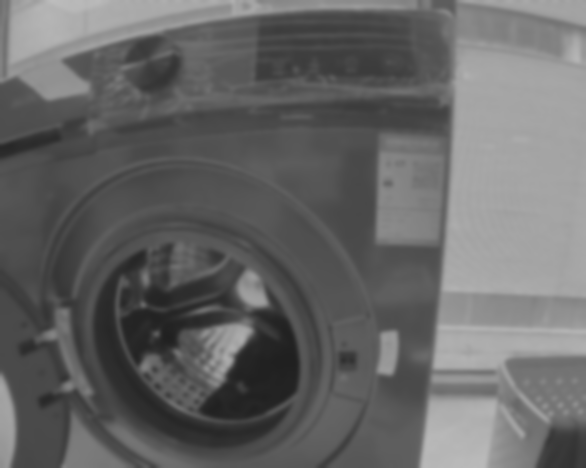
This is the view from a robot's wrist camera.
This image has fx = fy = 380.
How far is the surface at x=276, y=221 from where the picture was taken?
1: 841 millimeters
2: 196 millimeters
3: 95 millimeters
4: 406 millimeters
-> 4
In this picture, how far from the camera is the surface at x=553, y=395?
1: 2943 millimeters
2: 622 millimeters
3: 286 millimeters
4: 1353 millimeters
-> 2
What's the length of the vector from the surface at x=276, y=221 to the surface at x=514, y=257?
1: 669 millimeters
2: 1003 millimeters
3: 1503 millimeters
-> 2
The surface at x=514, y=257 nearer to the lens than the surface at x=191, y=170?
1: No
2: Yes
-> 1
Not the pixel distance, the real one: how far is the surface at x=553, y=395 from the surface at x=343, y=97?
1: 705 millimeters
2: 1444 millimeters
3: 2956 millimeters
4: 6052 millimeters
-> 1
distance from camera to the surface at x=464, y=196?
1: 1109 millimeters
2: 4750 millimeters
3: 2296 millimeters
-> 1
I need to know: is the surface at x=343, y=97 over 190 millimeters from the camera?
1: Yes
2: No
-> 1
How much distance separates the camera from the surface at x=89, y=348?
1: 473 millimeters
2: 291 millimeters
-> 1
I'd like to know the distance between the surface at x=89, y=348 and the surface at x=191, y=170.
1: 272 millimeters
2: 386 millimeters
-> 1
